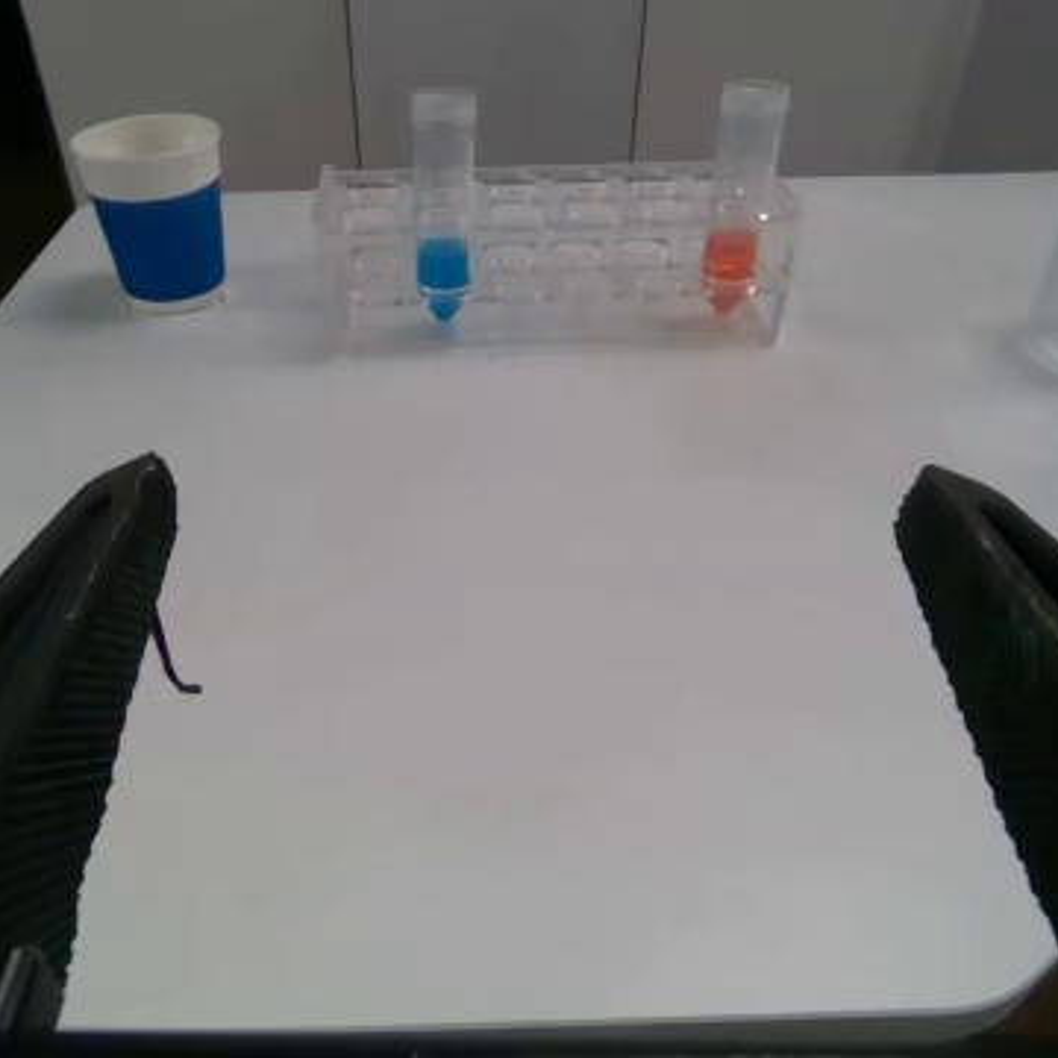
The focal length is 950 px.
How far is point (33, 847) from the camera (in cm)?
7.5
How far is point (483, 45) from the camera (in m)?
1.297
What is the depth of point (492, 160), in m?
1.392
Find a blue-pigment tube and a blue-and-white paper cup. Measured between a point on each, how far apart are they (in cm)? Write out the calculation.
Blue-pigment tube: at (442, 104), depth ≈ 45.7 cm
Blue-and-white paper cup: at (148, 157), depth ≈ 47.8 cm
Gap in the image plane ≈ 15.0 cm
Depth gap = 47.8 − 45.7 = 2.1 cm
Distance = √(gap in the image plane² + depth gap²) = √(15.0² + 2.1²) = 15.1 cm
